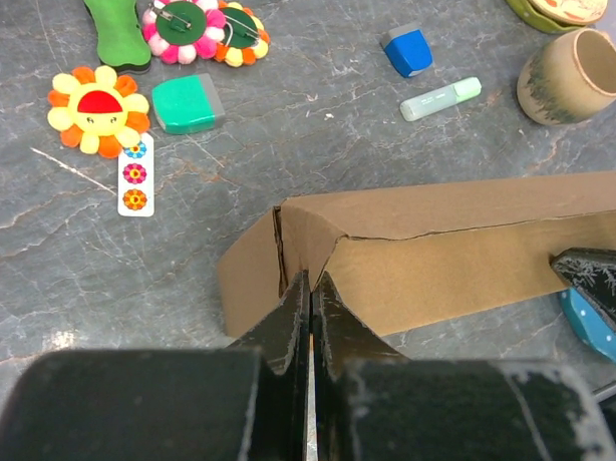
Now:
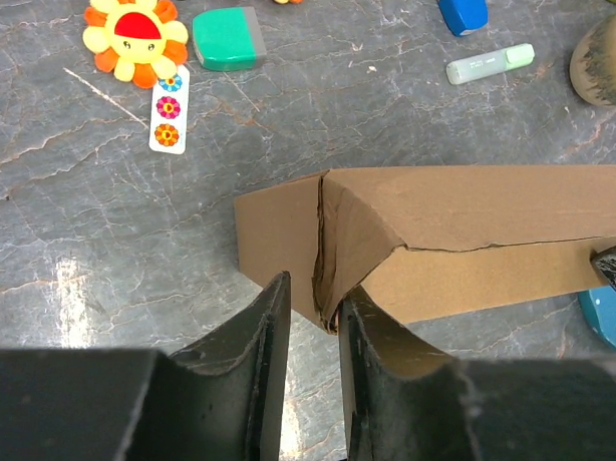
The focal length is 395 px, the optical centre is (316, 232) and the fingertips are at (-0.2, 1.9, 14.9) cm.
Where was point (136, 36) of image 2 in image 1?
[99, 112]
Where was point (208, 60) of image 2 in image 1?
[170, 126]
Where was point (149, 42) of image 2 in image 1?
[112, 116]
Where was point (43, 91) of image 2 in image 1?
[12, 172]
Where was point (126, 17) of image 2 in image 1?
[88, 96]
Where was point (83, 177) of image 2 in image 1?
[55, 249]
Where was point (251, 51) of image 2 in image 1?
[210, 113]
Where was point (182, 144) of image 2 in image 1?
[150, 207]
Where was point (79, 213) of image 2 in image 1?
[52, 285]
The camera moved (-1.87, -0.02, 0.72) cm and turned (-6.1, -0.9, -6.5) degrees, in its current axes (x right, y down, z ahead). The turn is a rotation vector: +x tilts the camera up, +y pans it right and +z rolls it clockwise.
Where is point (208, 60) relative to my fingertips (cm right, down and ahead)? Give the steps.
Match in image 1: (170, 126)
Lens distortion: small
Corrected for the turn = (170, 126) rotated by (6.1, 0.9, 6.5) degrees = (187, 64)
Shift in x = 187 - 208 = -21 px
Pixels from centre = 187 - 316 = -129 px
Depth = (focal length * move right - pixels from centre * move ahead) / shift = (395 * (-1.87) - (-129) * 0.72) / (-21) = (-738.65 - (-92.88)) / (-21) = -645.77 / (-21) = 30.8 cm
Right of the camera: about -8.6 cm
Down from the camera: about -13.6 cm
From the fingertips = (right, down, depth) - fingertips = (-8.6, -13.6, 30.8) - (-0.2, 1.9, 14.9) = (-8.4, -15.5, 15.9) cm
Is that point where the fingertips would close? no
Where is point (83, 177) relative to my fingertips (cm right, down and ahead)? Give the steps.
Match in image 1: (55, 249)
Lens distortion: small, but there's too little parallax to triangulate reliably
Estimated depth: about 27.9 cm
Right of the camera: about -16.7 cm
Down from the camera: about -3.9 cm
From the fingertips = (right, down, depth) - fingertips = (-16.7, -3.9, 27.9) - (-0.2, 1.9, 14.9) = (-16.5, -5.8, 13.0) cm
Is that point where the fingertips would close? no
